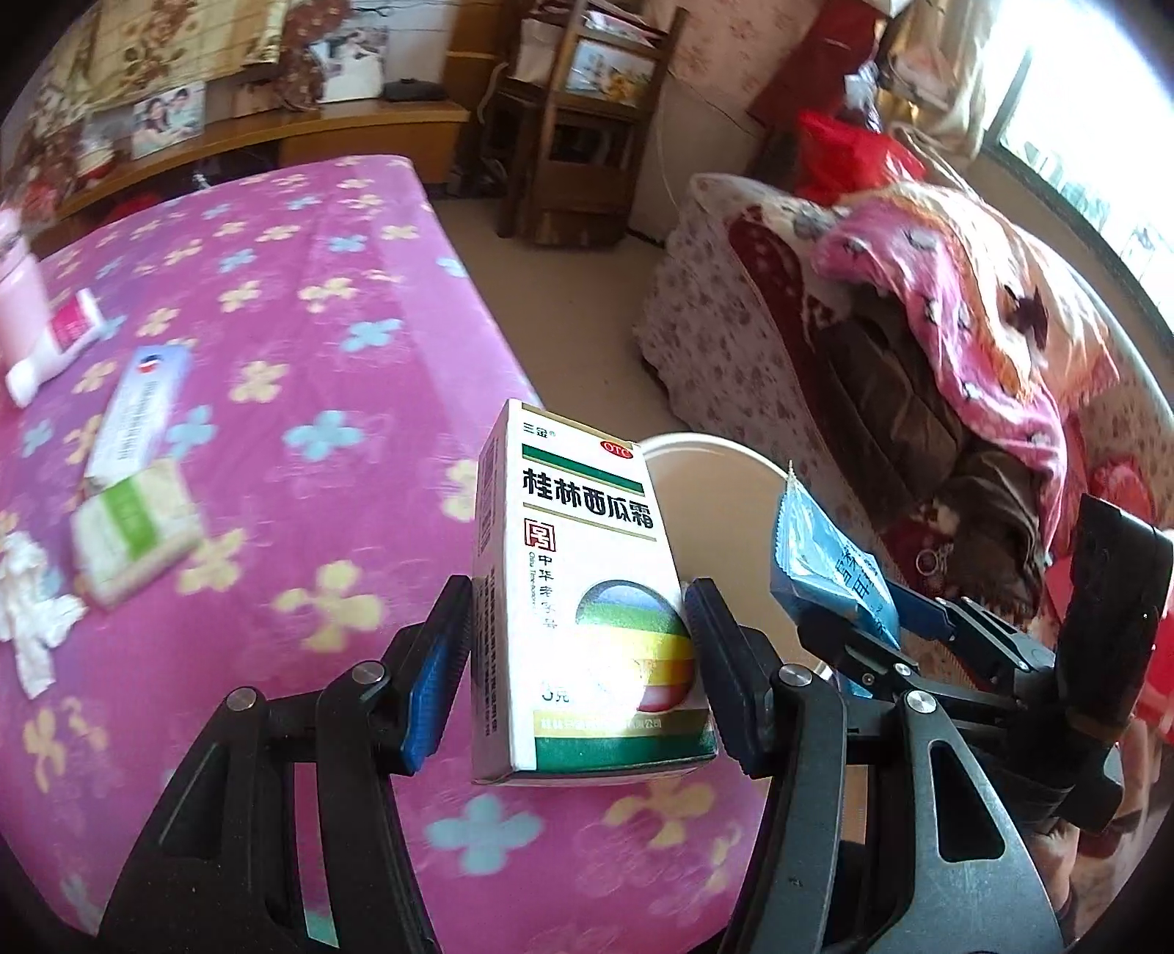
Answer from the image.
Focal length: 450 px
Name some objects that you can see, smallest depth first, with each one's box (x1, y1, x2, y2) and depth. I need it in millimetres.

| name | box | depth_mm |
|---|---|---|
| white trash bin | [640, 433, 830, 677] | 465 |
| red plastic bag | [795, 111, 926, 205] | 628 |
| floral sofa | [635, 174, 1174, 930] | 703 |
| wooden chair | [483, 0, 688, 246] | 1129 |

